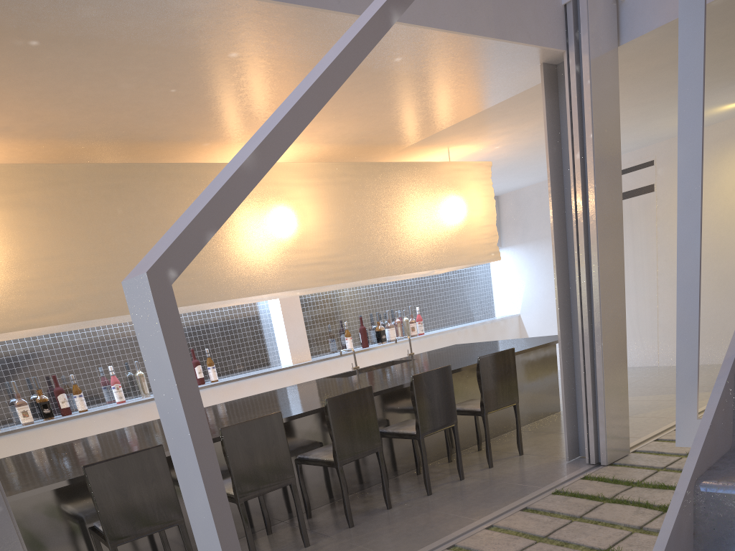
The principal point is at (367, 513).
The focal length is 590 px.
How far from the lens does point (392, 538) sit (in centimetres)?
173

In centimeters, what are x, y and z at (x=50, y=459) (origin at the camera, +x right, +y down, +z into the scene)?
(-99, -17, 184)

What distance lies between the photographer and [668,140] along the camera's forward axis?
10.6 ft

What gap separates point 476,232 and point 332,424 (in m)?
1.47

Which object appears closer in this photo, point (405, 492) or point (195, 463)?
point (195, 463)

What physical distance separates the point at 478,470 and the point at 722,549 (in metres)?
1.66

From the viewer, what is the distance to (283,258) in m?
2.10

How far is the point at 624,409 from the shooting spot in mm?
2026

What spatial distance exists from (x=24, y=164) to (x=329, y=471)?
4.09 feet

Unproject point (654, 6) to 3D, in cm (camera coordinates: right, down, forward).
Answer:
(79, -139, 162)

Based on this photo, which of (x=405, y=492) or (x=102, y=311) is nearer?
(x=102, y=311)

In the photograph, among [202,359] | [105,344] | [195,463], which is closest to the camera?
[195,463]

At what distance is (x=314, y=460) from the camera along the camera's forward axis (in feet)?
6.23

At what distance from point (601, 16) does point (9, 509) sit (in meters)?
1.96

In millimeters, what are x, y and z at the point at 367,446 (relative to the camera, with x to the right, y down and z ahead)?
(-1, -210, 1873)

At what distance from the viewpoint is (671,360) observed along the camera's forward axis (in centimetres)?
361

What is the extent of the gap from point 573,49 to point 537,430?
1.38 metres

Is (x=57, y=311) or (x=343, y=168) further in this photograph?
(x=343, y=168)

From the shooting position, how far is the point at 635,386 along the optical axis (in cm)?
322

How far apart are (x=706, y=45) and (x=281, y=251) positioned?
149cm

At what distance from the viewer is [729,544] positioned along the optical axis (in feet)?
1.91

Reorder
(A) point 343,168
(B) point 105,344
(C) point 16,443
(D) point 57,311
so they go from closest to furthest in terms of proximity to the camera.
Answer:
(D) point 57,311 < (A) point 343,168 < (C) point 16,443 < (B) point 105,344

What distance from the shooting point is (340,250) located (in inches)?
88.4
